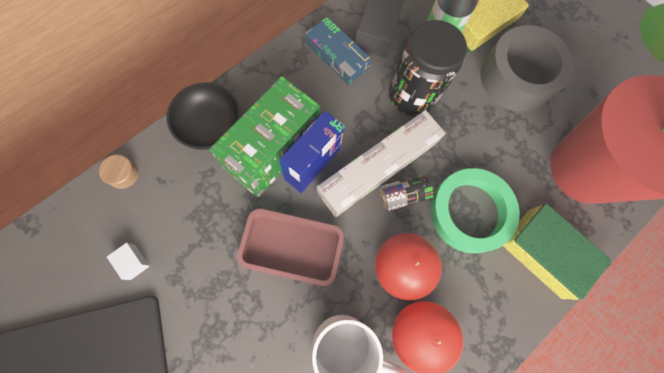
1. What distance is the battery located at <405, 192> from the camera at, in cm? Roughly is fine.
48 cm
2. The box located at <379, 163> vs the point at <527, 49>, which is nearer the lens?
The box located at <379, 163>
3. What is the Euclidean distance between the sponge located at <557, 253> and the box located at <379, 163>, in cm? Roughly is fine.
24 cm
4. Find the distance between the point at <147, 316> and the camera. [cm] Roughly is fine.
44 cm
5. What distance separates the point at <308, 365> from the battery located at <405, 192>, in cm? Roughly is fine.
24 cm
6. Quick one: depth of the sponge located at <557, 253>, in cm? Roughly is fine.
46 cm
